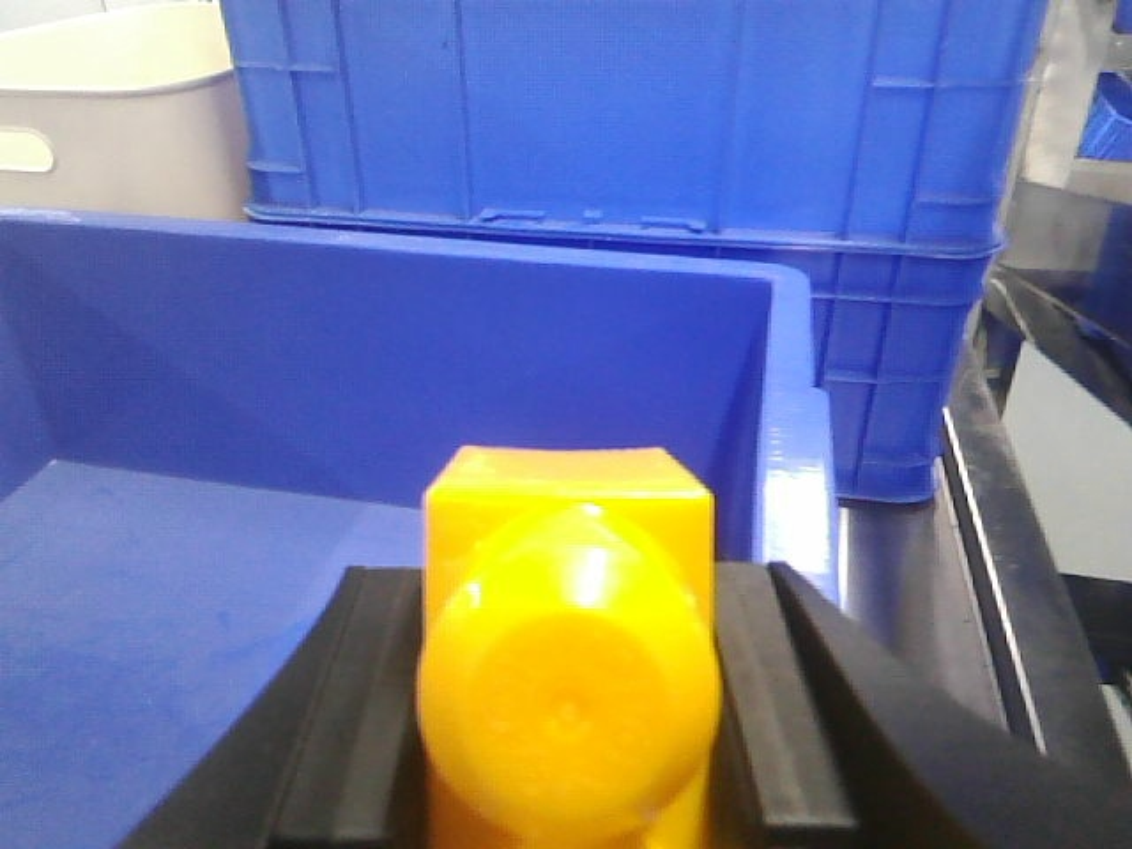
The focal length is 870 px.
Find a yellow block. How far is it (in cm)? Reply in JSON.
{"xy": [566, 609], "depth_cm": 7.8}
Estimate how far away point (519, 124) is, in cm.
46.5
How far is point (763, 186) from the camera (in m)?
0.455
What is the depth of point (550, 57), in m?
0.444
